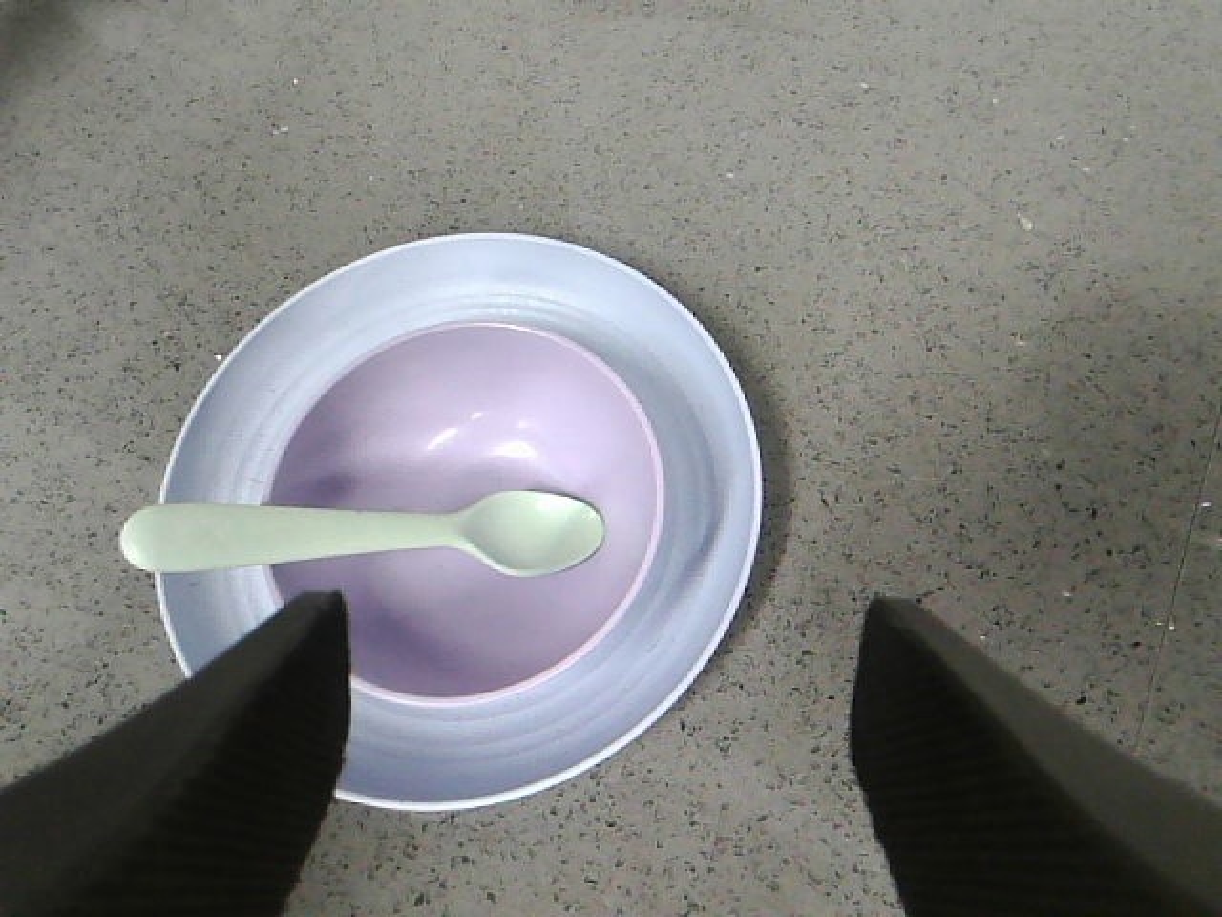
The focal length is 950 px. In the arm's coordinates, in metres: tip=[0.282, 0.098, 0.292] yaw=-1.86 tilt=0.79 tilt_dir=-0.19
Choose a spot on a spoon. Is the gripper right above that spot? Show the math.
Spoon: at (527, 533)
Spot straight below the gripper: (653, 778)
Offset right in the image ≈ -0.044 m
Offset up in the image ≈ 0.082 m
Image right, in the arm's axes = (cos(yaw), sin(yaw)) = (cos(-1.86), sin(-1.86)) = (-0.285, -0.958)
Image up, in the arm's axes = (-sin(yaw), cos(yaw)) = (0.958, -0.285)
Move = offset right × image right + offset up × image up = -0.044 × (-0.285, -0.958) + 0.082 × (0.958, -0.285) = (0.091, 0.019) m
New position = tip + move = (0.282, 0.098) + (0.091, 0.019) = (0.373, 0.117) m
Length of the move = √(0.091² + 0.019²) = 0.093 m
Lined up (within 0.02 m)? 0.093 ≥ 0.02, so no
